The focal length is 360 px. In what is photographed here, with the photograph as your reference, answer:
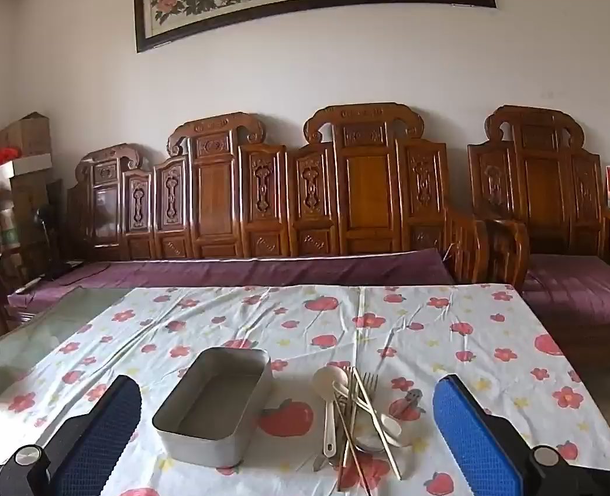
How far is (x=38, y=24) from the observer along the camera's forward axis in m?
1.680

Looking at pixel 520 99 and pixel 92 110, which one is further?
pixel 92 110

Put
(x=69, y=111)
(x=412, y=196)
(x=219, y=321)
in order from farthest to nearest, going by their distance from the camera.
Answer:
(x=69, y=111)
(x=412, y=196)
(x=219, y=321)

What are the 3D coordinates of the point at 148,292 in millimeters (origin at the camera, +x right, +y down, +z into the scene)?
(-462, 127, 993)

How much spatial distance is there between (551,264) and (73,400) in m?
1.546

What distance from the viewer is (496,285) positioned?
2.741 feet

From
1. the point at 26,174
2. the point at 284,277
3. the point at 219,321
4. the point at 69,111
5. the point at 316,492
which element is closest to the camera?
the point at 316,492

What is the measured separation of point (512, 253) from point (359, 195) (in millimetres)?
709

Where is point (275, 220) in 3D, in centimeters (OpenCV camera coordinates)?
(-12.9, -12.4, 160.1)

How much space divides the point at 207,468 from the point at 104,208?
1842 millimetres

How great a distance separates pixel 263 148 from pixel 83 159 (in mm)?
1156

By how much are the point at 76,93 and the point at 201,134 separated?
1001 millimetres

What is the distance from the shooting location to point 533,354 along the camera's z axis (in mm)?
540

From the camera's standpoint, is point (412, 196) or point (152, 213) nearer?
point (412, 196)

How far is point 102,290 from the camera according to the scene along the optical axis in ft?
3.424

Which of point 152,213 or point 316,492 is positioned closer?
point 316,492

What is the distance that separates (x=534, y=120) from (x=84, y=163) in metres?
2.389

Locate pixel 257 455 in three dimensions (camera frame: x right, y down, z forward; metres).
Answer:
(-0.060, 0.265, 0.405)

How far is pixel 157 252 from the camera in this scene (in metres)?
1.744

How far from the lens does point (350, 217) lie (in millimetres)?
1531

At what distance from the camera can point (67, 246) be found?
1.876 meters

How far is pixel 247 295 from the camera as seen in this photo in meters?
0.918

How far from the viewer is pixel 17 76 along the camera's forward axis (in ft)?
5.969
